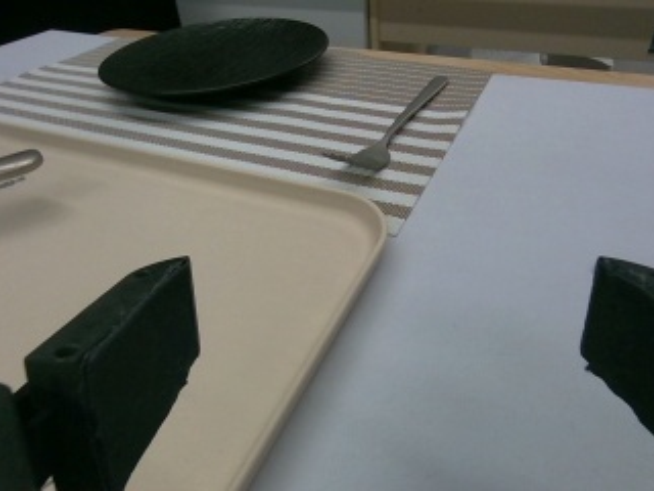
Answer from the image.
For the point at (458, 373) versus the point at (268, 426), closer to the camera is the point at (268, 426).
For the point at (475, 332) versus the point at (321, 39), closer to the camera is the point at (475, 332).
For the point at (142, 80) versus the point at (571, 344), closer to the camera is the point at (571, 344).
The point at (375, 154) appears at a camera distance of 28.8 cm.
The segment joining the point at (475, 332) and the point at (571, 344) has a length of 3.6 cm.
The point at (375, 154) and the point at (268, 426) sit about 19.3 cm from each other.
The distance from the point at (458, 373) to the point at (321, 39) is 35.2 cm.
